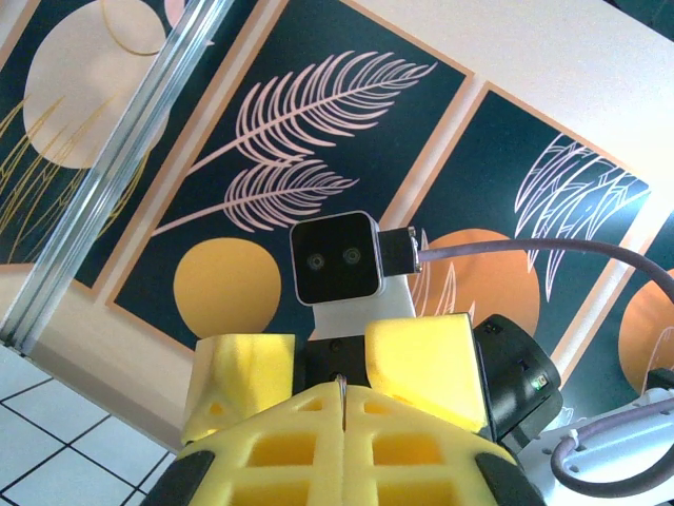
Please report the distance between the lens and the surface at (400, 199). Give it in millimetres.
669 mm.
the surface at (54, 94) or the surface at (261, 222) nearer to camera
The surface at (54, 94).
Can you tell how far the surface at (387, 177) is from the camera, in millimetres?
669 mm.
